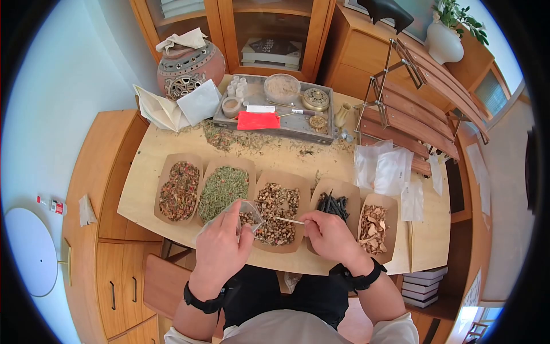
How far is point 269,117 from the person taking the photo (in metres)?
0.42

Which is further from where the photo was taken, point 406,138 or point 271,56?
point 271,56

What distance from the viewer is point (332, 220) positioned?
0.915 feet

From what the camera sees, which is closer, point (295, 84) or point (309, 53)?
point (295, 84)

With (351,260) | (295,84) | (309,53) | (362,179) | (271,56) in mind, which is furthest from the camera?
(271,56)

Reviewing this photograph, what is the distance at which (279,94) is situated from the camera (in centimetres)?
44.2

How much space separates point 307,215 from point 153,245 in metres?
1.00

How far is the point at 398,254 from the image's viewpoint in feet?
1.12

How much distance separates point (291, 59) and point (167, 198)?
2.324ft

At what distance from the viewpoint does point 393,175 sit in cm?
37.8

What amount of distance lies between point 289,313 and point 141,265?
87.6cm

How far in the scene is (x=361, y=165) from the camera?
15.57 inches

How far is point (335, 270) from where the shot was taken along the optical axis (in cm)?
29.1

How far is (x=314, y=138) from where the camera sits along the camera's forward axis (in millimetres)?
428

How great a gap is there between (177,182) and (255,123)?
23.9 cm

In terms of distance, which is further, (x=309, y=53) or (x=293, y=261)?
(x=309, y=53)

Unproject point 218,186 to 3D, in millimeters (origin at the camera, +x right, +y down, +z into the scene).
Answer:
(-116, 36, 385)

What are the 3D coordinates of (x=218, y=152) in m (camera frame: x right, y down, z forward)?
(-0.129, -0.045, 0.432)

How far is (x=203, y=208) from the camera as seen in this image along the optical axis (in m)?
0.36

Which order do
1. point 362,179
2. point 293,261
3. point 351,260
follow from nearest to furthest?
point 351,260 → point 293,261 → point 362,179

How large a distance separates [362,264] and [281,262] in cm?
18.0

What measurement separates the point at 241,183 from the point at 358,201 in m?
0.27

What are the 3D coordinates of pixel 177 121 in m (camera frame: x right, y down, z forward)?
(-0.238, -0.127, 0.400)
